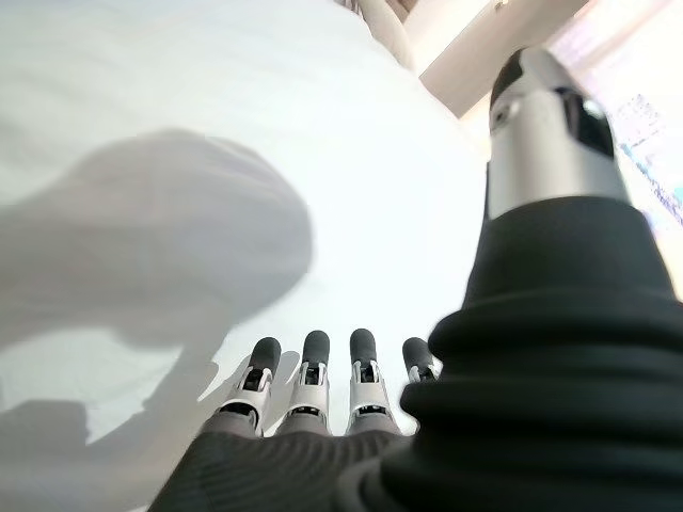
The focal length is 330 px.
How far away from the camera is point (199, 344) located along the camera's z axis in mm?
166

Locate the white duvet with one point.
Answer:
[213,129]
